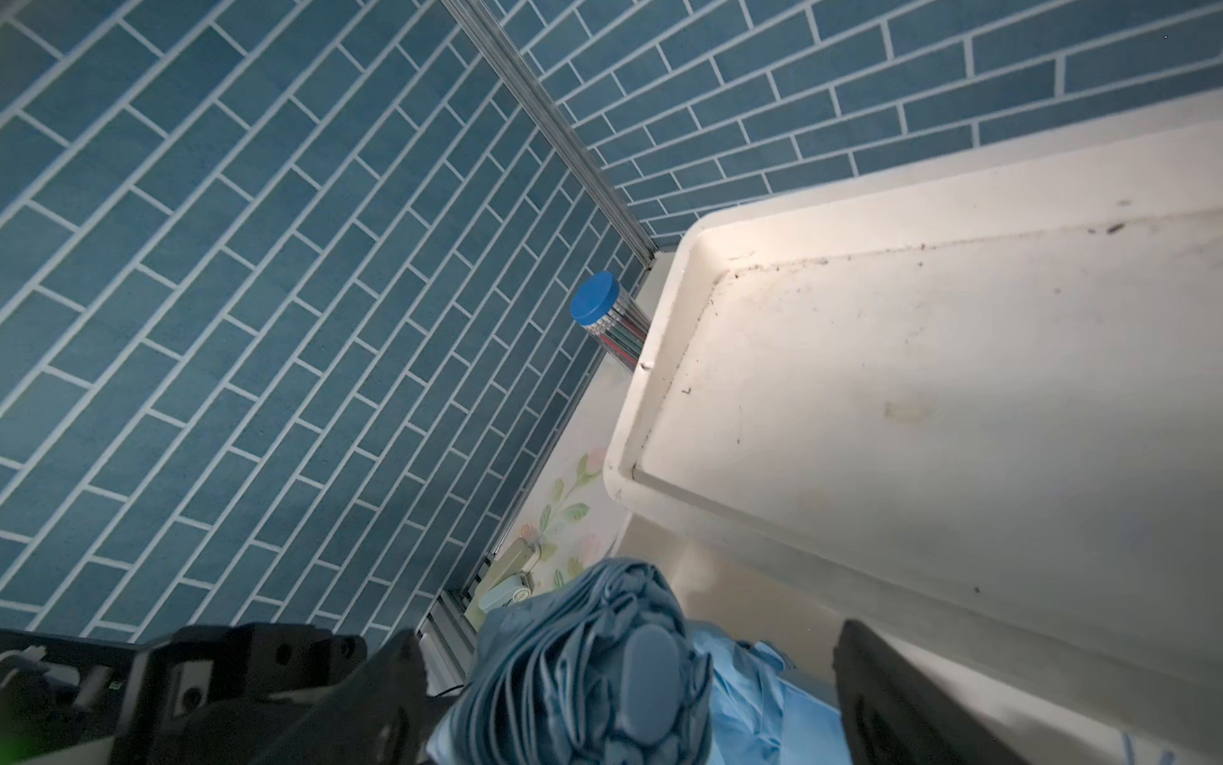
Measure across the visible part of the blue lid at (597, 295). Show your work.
Actual span: about 6.6 cm
Edge pixels: (574, 319), (615, 278)
Span in pixels = sqrt((615 - 574)^2 + (319 - 278)^2) = 58 px
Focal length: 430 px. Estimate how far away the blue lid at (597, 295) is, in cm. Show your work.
Depth = focal length * actual span / span in pixels = 430 * 6.6 / 58 = 48.9 cm
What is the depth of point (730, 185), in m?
0.694
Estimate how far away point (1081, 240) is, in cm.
19.0
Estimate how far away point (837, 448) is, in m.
0.208
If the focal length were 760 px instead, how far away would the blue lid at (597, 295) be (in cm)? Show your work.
Depth = focal length * actual span / span in pixels = 760 * 6.6 / 58 = 86.5 cm
